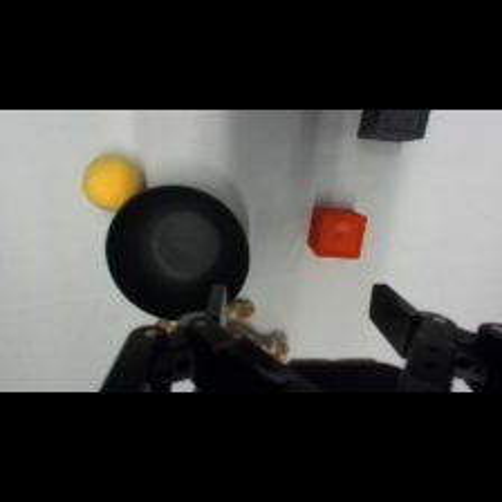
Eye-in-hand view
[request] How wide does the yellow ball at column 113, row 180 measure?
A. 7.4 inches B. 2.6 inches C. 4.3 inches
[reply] B. 2.6 inches
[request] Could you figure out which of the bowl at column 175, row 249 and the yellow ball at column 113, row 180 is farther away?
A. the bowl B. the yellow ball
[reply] A. the bowl
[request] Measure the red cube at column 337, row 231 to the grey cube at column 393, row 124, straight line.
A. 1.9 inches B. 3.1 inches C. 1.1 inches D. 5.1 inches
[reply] D. 5.1 inches
